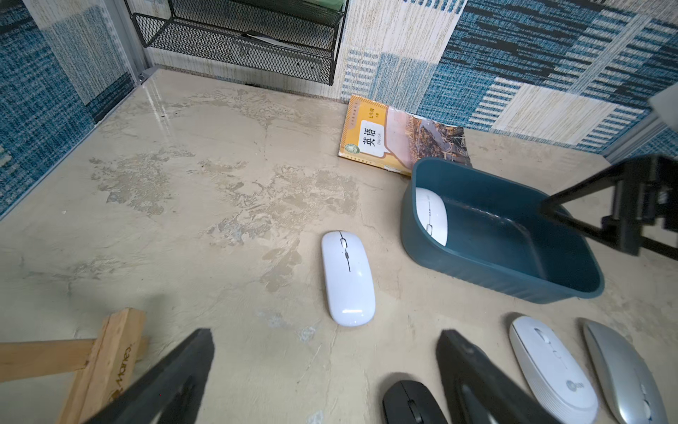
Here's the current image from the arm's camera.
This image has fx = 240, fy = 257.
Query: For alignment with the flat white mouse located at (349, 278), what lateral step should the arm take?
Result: 2.4 centimetres to the right.
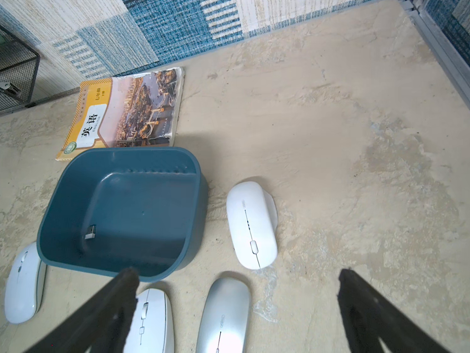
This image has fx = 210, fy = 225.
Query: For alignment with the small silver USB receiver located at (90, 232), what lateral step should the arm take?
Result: 25.6 centimetres to the left.
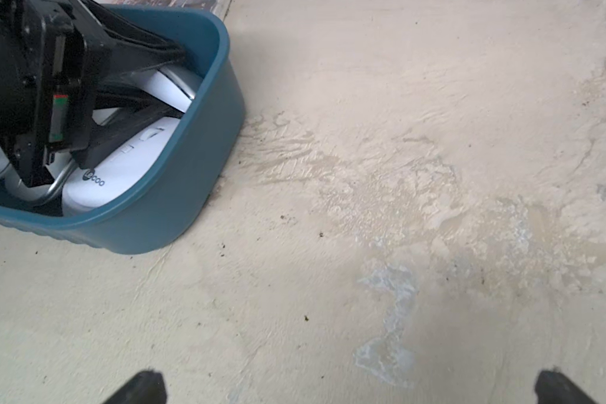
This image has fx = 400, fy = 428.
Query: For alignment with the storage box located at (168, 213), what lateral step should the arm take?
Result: 11.1 centimetres to the left.
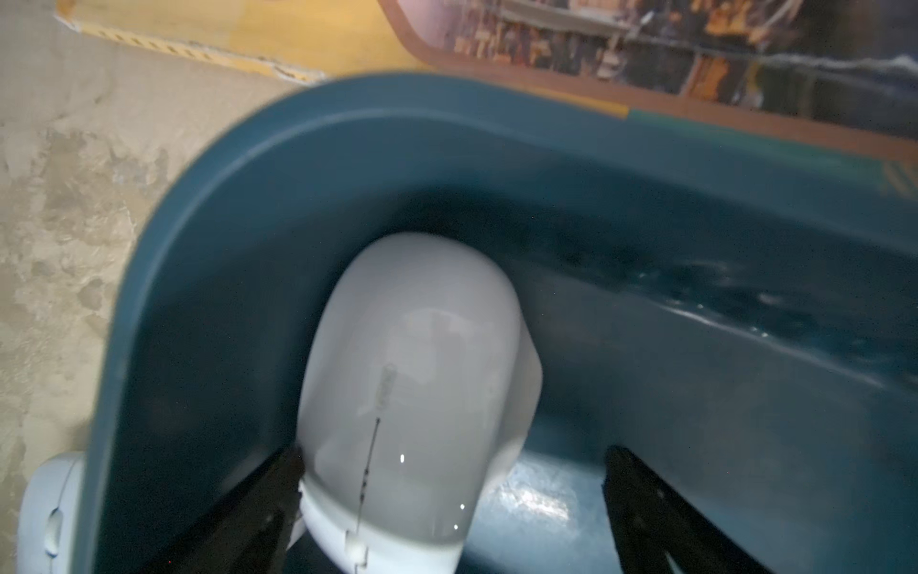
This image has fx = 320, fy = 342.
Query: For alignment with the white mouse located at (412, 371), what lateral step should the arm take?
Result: 1.1 centimetres to the left.
